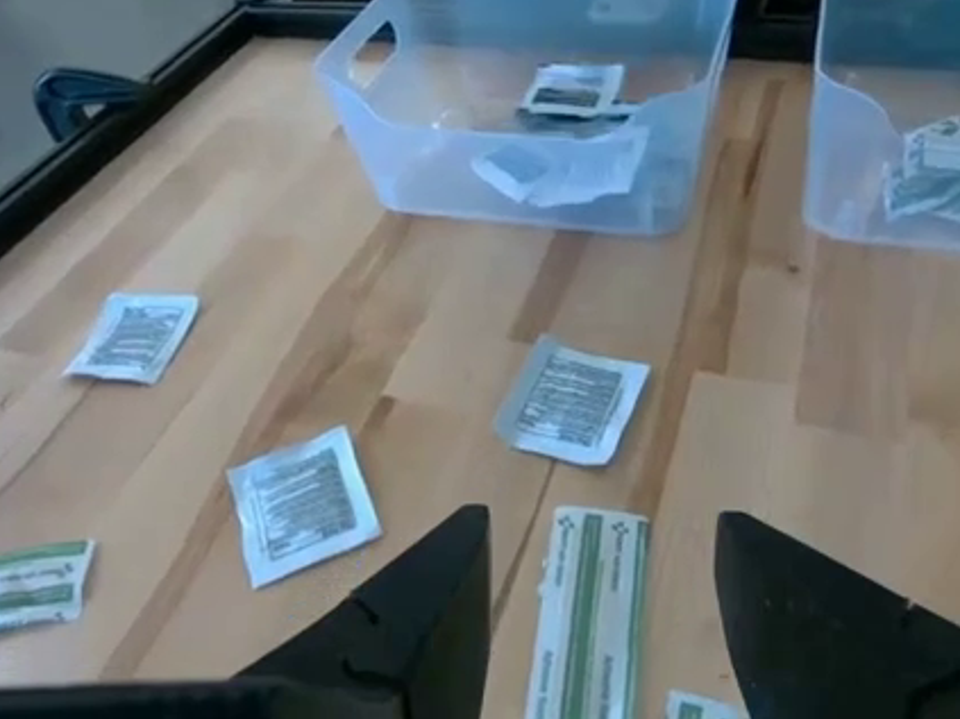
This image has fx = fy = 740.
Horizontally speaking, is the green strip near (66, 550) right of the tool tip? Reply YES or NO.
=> NO
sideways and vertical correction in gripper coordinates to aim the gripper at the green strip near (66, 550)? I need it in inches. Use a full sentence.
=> In the tool frame, pointing the fingers straight at the green strip near (66, 550) calls for a shift of 7.9 inches to the left and 3.8 inches down.
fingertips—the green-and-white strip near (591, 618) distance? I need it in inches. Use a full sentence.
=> The green-and-white strip near (591, 618) sits 5.9 inches from the gripper's fingertips.
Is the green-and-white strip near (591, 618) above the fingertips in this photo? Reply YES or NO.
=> NO.
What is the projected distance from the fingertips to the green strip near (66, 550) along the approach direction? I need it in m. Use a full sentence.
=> The fingertips would come level with the green strip near (66, 550) after a forward move of 0.157 metres.
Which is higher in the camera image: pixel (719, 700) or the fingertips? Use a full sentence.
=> In the camera image, the fingertips appear higher than pixel (719, 700).
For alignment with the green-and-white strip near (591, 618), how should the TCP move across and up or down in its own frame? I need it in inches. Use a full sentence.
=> The in-plane displacement from the gripper axis to the green-and-white strip near (591, 618) amounts to 0.2 inches to the right and 3.8 inches down.
